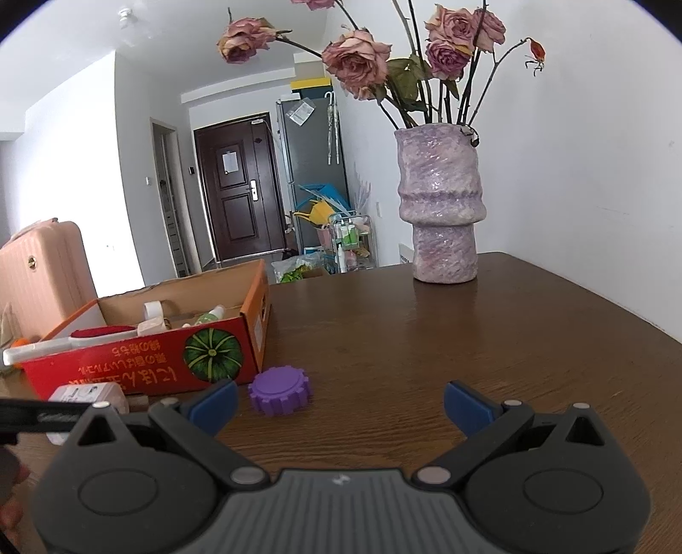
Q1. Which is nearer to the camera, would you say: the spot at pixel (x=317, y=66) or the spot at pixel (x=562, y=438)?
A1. the spot at pixel (x=562, y=438)

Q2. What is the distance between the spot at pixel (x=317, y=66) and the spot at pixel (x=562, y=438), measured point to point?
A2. ~397.5 cm

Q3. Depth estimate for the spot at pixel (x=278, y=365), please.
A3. ~32.3 cm

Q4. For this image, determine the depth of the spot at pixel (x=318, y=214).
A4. ~257.1 cm

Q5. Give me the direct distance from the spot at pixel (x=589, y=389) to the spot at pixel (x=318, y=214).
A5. ~254.7 cm

